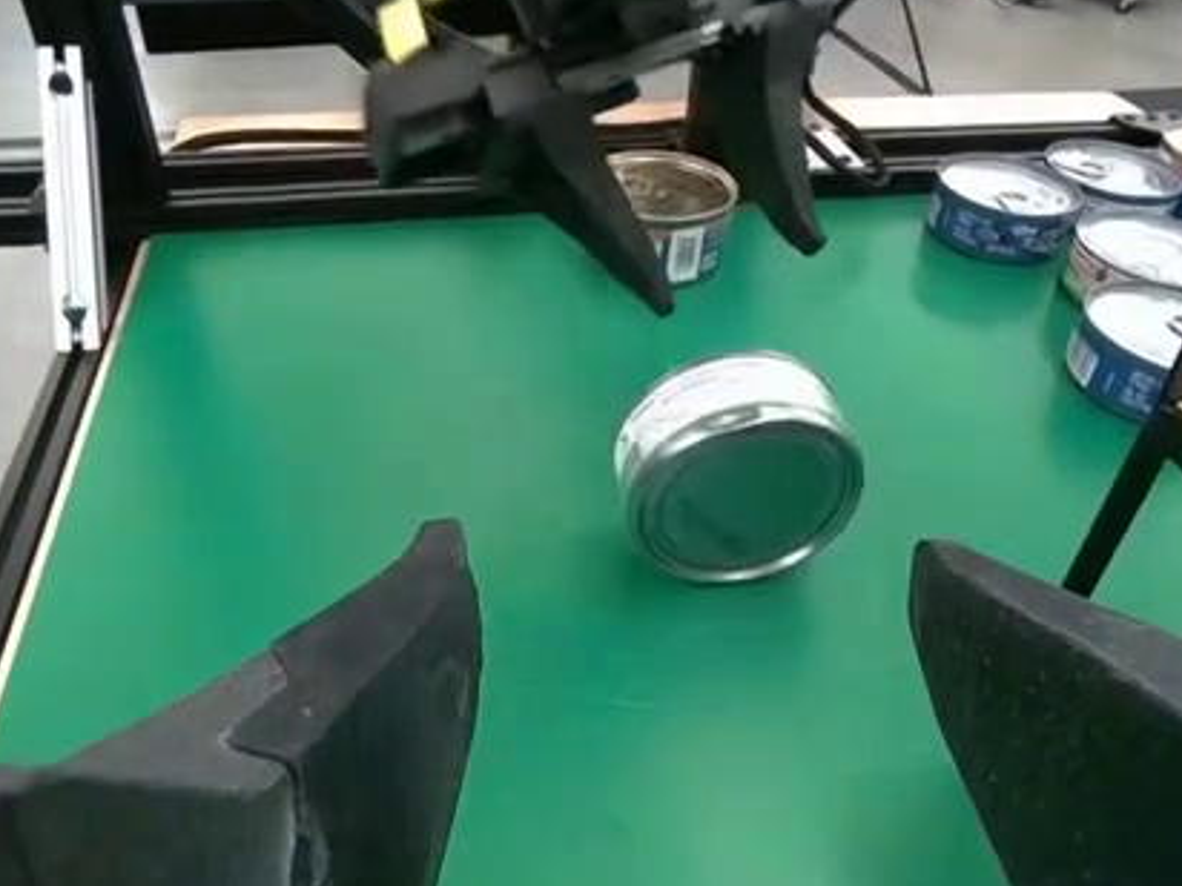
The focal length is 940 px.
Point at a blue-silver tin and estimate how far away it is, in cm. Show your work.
Pixel: (1005, 205)
Endpoints: (937, 192), (1070, 228)
Span in pixels = √((1070 - 937)² + (228 - 192)²) = 138 px
Physical span ≈ 7.8 cm
Depth = focal length · physical span / span in pixels = 940 · 7.8 / 138 = 53.1 cm
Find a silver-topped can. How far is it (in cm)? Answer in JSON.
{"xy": [1134, 248], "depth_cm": 50.5}
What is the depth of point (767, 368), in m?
0.310
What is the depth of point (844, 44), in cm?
337.1
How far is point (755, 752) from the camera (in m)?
0.292
